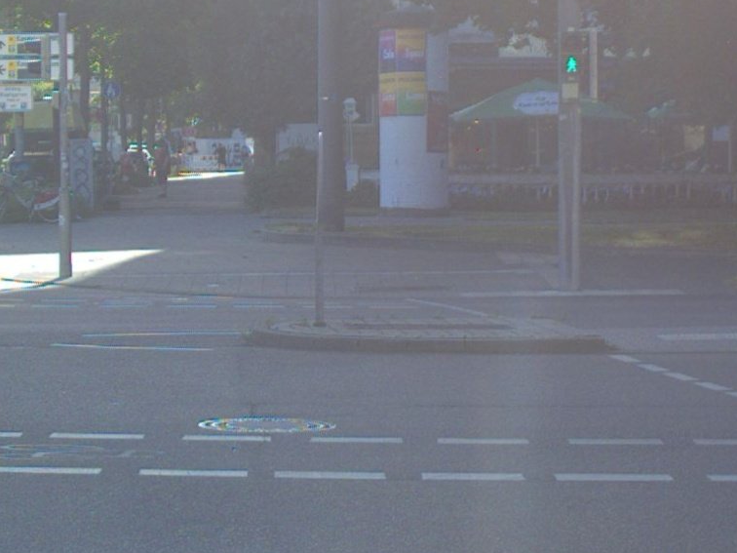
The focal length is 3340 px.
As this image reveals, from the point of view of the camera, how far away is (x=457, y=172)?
66.2 meters

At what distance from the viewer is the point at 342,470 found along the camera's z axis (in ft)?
54.5

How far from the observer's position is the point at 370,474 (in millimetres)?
16416

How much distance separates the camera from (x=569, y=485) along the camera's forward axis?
16.1 metres

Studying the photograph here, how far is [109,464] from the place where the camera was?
16687 millimetres

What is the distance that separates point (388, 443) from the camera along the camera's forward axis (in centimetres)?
1800
